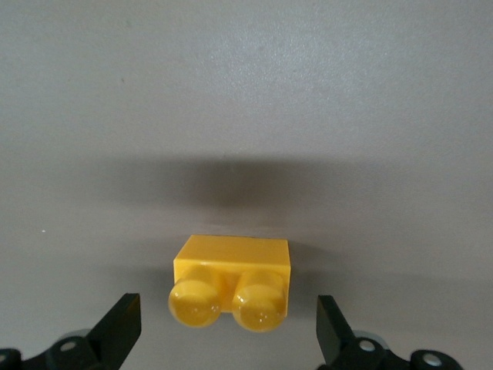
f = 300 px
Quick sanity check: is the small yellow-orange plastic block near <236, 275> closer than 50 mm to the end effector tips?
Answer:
Yes.
